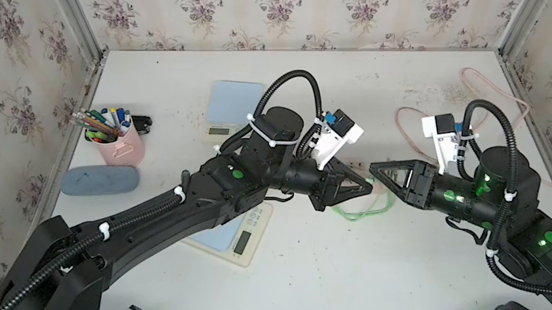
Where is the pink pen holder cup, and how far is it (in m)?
(127, 149), 0.924 m
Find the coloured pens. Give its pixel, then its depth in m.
(105, 124), 0.940 m
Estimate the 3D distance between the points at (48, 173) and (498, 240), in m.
0.957
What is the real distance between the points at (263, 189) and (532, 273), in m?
0.351
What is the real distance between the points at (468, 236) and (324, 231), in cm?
34.8
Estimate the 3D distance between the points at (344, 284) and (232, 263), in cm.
22.0
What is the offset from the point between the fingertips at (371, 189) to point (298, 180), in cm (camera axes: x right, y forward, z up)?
-11.9, -5.7, 2.7
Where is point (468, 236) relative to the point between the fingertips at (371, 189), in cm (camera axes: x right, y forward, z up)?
11.9, -9.3, -4.5
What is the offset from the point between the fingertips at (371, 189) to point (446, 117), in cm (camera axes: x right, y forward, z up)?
10.2, -5.6, 12.1
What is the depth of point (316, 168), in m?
0.660
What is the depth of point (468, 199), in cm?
59.6
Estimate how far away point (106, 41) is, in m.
1.215
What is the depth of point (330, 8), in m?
1.163
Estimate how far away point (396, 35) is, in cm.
124.2
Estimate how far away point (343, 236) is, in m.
0.887
